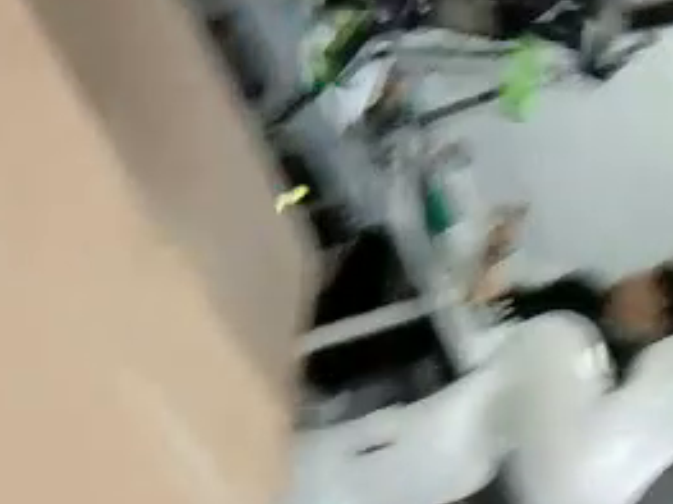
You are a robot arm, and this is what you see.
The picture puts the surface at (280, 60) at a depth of 176 centimetres.
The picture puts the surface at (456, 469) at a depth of 86 centimetres.
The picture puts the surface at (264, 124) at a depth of 182 centimetres.
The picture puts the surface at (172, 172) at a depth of 72 centimetres.
